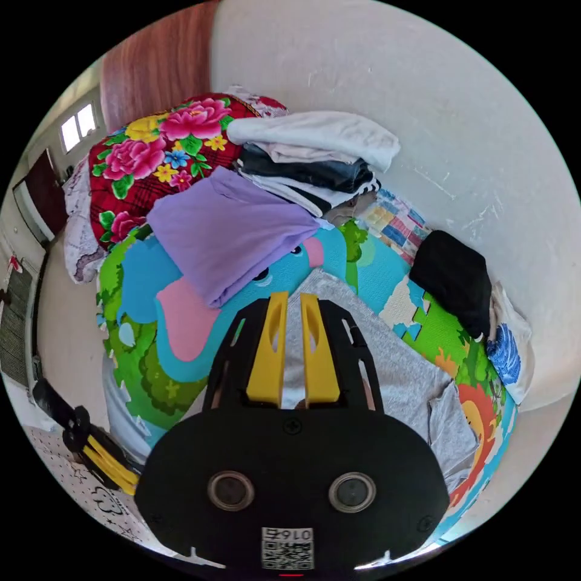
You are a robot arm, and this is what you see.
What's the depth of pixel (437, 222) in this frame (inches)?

about 21.5 inches

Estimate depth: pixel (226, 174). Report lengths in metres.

about 0.482 metres

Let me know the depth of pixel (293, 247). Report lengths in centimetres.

about 42.2 centimetres

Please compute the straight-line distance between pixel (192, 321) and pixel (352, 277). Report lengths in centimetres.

about 38.5 centimetres

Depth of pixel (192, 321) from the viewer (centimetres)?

about 32.3 centimetres

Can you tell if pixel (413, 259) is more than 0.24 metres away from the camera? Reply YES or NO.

YES

